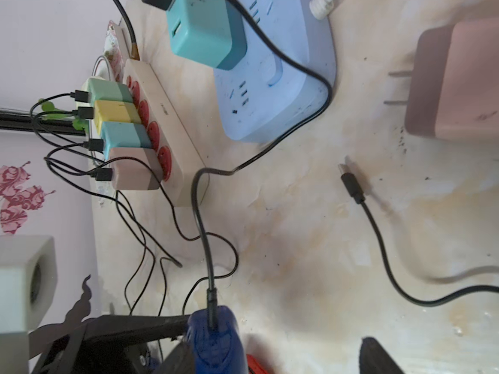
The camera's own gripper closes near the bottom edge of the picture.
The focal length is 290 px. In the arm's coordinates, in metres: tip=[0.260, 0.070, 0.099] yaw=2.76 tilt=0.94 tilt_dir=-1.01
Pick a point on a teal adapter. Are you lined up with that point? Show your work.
Teal adapter: at (205, 30)
Spot straight below the gripper: (405, 299)
Offset right in the picture: about -0.093 m
Offset up in the picture: about 0.149 m
Picture right, in the arm's axes = (cos(yaw), sin(yaw)) = (cos(2.76), sin(2.76)) = (-0.928, 0.372)
Picture up, in the arm's axes = (-sin(yaw), cos(yaw)) = (-0.372, -0.928)
Move = offset right * picture right + offset up * picture up = -0.093 * (-0.928, 0.372) + 0.149 * (-0.372, -0.928) = (0.031, -0.173) m
Target = tip + move = (0.260, 0.070) + (0.031, -0.173) = (0.291, -0.103) m
Length of the move = sqrt(0.031^2 + (-0.173)^2) = 0.176 m
Lined up (within 0.02 m)? 0.176 >= 0.02, so no
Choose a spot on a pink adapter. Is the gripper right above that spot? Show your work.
Pink adapter: at (491, 75)
Spot straight below the gripper: (405, 299)
Offset right in the picture: about 0.045 m
Offset up in the picture: about 0.091 m
Picture right, in the arm's axes = (cos(yaw), sin(yaw)) = (cos(2.76), sin(2.76)) = (-0.928, 0.372)
Picture up, in the arm's axes = (-sin(yaw), cos(yaw)) = (-0.372, -0.928)
Move = offset right * picture right + offset up * picture up = 0.045 * (-0.928, 0.372) + 0.091 * (-0.372, -0.928) = (-0.076, -0.068) m
Target = tip + move = (0.260, 0.070) + (-0.076, -0.068) = (0.184, 0.002) m
Length of the move = sqrt((-0.076)^2 + (-0.068)^2) = 0.102 m
Lined up (within 0.02 m)? 0.102 >= 0.02, so no
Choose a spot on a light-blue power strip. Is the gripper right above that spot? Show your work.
Light-blue power strip: at (276, 62)
Spot straight below the gripper: (405, 299)
Offset right in the picture: about -0.062 m
Offset up in the picture: about 0.129 m
Picture right, in the arm's axes = (cos(yaw), sin(yaw)) = (cos(2.76), sin(2.76)) = (-0.928, 0.372)
Picture up, in the arm's axes = (-sin(yaw), cos(yaw)) = (-0.372, -0.928)
Move = offset right * picture right + offset up * picture up = -0.062 * (-0.928, 0.372) + 0.129 * (-0.372, -0.928) = (0.010, -0.143) m
Target = tip + move = (0.260, 0.070) + (0.010, -0.143) = (0.270, -0.073) m
Length of the move = sqrt(0.010^2 + (-0.143)^2) = 0.143 m
Lined up (within 0.02 m)? 0.143 >= 0.02, so no
